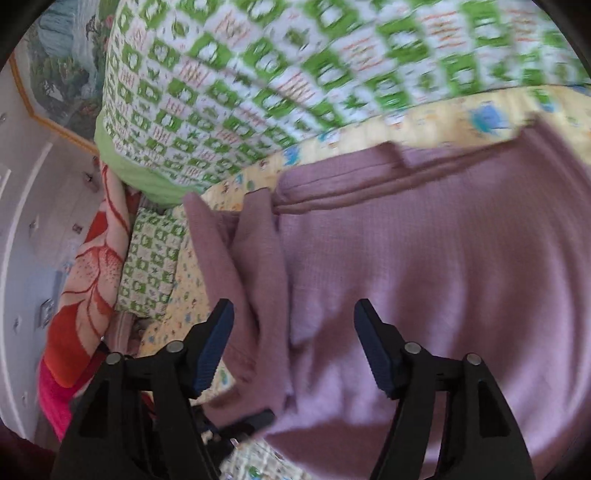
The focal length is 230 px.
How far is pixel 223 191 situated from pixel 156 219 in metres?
0.336

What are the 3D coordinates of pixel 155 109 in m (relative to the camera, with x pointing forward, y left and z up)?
(0.243, 0.200, 0.195)

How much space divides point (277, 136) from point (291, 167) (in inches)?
2.07

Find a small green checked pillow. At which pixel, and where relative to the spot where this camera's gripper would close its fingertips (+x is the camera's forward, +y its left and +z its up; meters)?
(153,262), offset (0.440, 0.405, -0.017)

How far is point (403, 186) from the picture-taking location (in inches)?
6.23

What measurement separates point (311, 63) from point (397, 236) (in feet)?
0.554

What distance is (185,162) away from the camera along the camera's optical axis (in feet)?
1.253

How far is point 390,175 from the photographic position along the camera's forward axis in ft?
0.561

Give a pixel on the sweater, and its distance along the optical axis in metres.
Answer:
(425, 266), 0.130 metres

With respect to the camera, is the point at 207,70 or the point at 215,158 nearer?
the point at 207,70

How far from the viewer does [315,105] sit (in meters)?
0.210

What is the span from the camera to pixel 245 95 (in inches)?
8.33

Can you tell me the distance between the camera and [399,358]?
0.067 meters

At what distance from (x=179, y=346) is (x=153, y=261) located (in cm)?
61.4

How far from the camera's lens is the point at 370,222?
17.1cm

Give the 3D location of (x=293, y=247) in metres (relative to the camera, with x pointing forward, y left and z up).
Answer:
(0.216, 0.000, -0.003)

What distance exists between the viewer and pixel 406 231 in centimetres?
14.6

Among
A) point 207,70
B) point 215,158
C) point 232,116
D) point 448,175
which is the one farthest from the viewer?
point 215,158

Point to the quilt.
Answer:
(259, 74)

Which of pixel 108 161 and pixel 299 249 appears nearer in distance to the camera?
pixel 299 249

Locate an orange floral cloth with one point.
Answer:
(85, 288)
